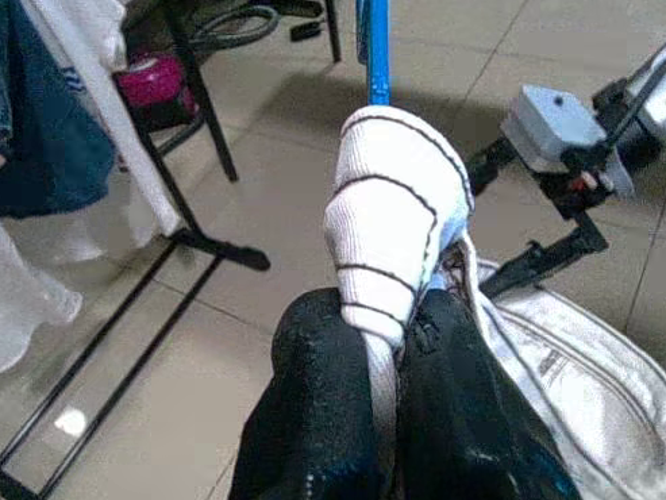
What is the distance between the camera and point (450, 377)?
67 mm
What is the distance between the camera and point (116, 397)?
1112 mm
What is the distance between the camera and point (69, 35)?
804 mm
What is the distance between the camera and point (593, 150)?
331 mm
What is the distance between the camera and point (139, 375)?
1143 mm
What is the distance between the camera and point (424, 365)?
71 mm
